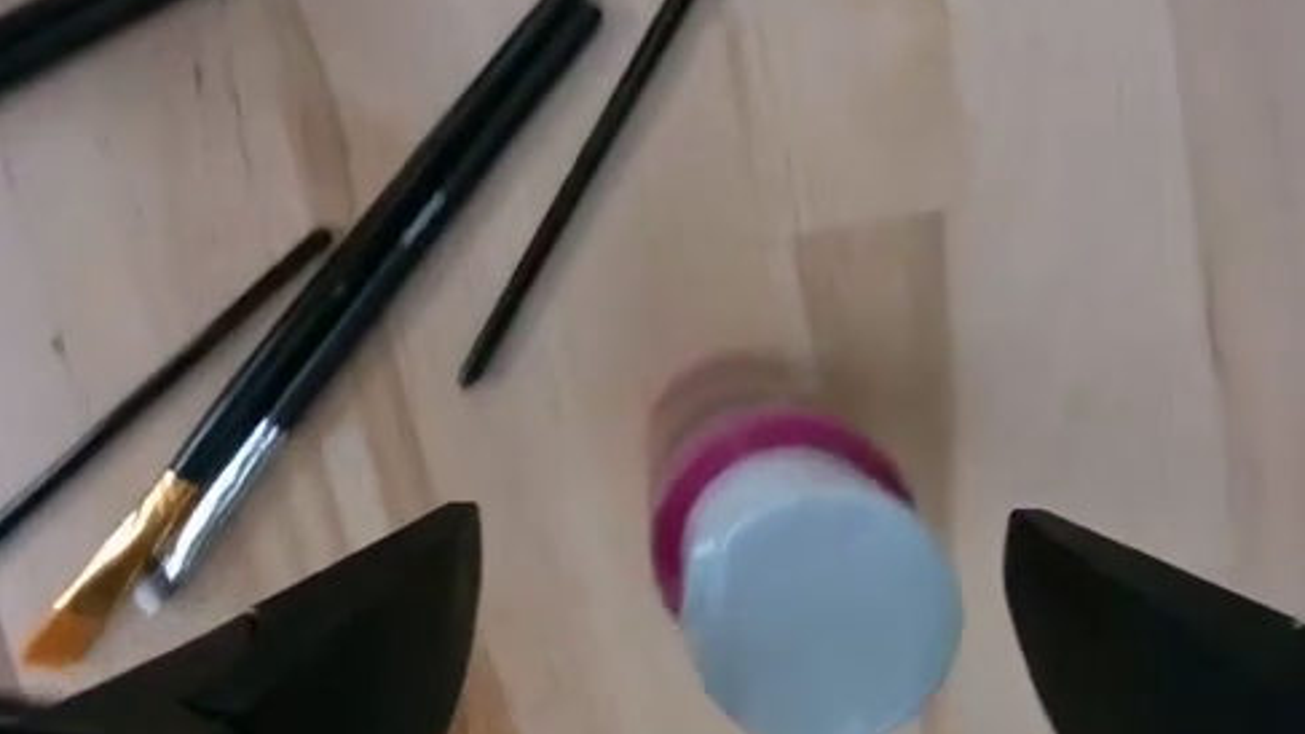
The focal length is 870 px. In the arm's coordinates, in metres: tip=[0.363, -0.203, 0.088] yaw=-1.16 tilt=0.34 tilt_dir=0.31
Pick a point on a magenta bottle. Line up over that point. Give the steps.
Magenta bottle: at (799, 579)
Spot straight below the gripper: (748, 562)
Gap right in the picture: about 0.002 m
Gap up in the picture: about 0.004 m
Picture right, in the arm's axes = (cos(yaw), sin(yaw)) = (cos(-1.16), sin(-1.16)) = (0.399, -0.917)
Picture up, in the arm's axes = (-sin(yaw), cos(yaw)) = (0.917, 0.399)
Move = gap right * picture right + gap up * picture up = 0.002 * (0.399, -0.917) + 0.004 * (0.917, 0.399) = (0.004, 0.000) m
Goal = tip + move = (0.363, -0.203) + (0.004, 0.000) = (0.367, -0.203) m
Length of the move = sqrt(0.004^2 + 0.000^2) = 0.004 m
Lined up before moving (within 0.02 m)? 0.004 < 0.02, so yes
